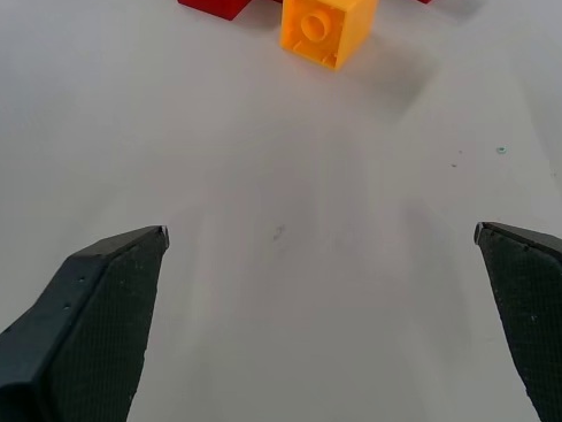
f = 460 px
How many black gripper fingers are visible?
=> Two fingers
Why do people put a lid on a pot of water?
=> A lid traps heat so the water boils faster.
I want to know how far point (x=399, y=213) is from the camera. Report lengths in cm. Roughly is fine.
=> 17cm
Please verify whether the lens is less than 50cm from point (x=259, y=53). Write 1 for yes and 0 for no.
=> 1
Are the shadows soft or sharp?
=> Soft and diffuse
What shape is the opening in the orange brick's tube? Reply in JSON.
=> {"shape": "round"}
